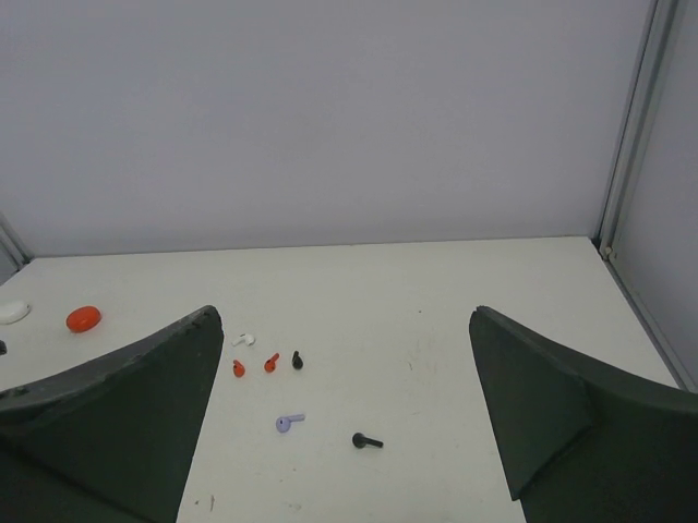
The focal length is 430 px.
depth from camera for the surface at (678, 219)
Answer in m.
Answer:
0.525 m.
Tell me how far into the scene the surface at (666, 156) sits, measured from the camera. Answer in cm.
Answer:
54.9 cm.
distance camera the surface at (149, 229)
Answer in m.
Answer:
0.847 m.
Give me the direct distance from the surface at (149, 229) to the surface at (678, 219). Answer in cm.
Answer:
87.5 cm.
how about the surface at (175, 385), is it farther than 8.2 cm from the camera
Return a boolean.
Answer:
True
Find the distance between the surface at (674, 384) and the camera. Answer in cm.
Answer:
48.3 cm.
